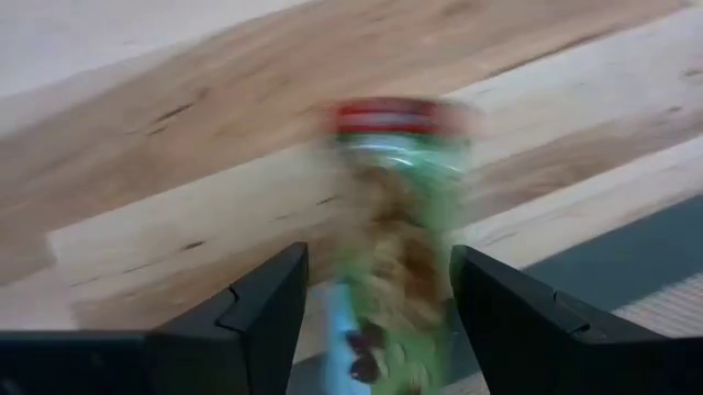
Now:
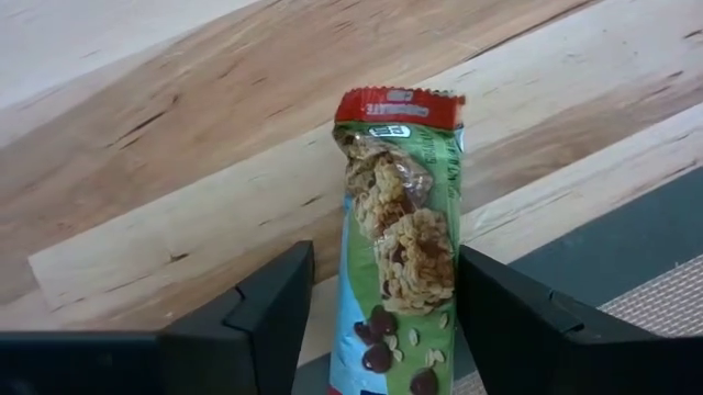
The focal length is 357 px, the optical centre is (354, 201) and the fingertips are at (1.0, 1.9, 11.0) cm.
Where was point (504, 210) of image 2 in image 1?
[508, 223]
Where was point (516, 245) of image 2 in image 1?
[518, 257]
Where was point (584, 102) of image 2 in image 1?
[588, 128]
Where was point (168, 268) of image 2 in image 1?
[181, 255]
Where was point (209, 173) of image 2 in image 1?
[229, 166]
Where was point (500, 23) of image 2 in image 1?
[516, 48]
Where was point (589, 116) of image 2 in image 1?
[592, 142]
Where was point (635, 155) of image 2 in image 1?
[634, 180]
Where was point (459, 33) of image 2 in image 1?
[478, 54]
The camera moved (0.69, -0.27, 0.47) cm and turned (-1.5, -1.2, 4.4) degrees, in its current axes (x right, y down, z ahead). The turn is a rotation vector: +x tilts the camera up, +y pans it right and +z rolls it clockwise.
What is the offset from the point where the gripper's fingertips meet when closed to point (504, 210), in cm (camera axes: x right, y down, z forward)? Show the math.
In image 1: (508, 223)
Lens distortion: small
Corrected for the turn = (508, 223) rotated by (1.5, 1.2, -4.4) degrees = (518, 202)
Parallax in x = 518 - 504 = 14 px
Pixels from centre = 518 - 354 = 164 px
Depth = (focal length × move right - pixels from centre × move ahead) / parallax = (357 × 0.69 - 164 × 0.47) / 14 = (246.33 - 77.08) / 14 = 169.25 / 14 = 12.1 cm
Right of the camera = (x - centre x) × depth / focal length = (504 - 354) × 12.1 / 357 = 5.1 cm
Down from the camera = (y - centre y) × depth / focal length = (210 - 201) × 12.1 / 357 = 0.3 cm
From the fingertips = (right, down, depth) - fingertips = (5.1, 0.3, 12.1) - (1.0, 1.9, 11.0) = (4.1, -1.6, 1.1) cm
Would closing now pinch that exact spot? no
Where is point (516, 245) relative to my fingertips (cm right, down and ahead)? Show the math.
In image 1: (518, 257)
Lens distortion: small
Corrected for the turn = (518, 257) rotated by (1.5, 1.2, -4.4) degrees = (530, 235)
Parallax in x = 530 - 516 = 14 px
Pixels from centre = 530 - 354 = 176 px
Depth = (focal length × move right - pixels from centre × move ahead) / parallax = (357 × 0.69 - 176 × 0.47) / 14 = (246.33 - 82.72) / 14 = 163.61 / 14 = 11.7 cm
Right of the camera = (x - centre x) × depth / focal length = (516 - 354) × 11.7 / 357 = 5.3 cm
Down from the camera = (y - centre y) × depth / focal length = (245 - 201) × 11.7 / 357 = 1.4 cm
From the fingertips = (right, down, depth) - fingertips = (5.3, 1.4, 11.7) - (1.0, 1.9, 11.0) = (4.3, -0.5, 0.7) cm
Would closing now pinch that exact spot? maybe
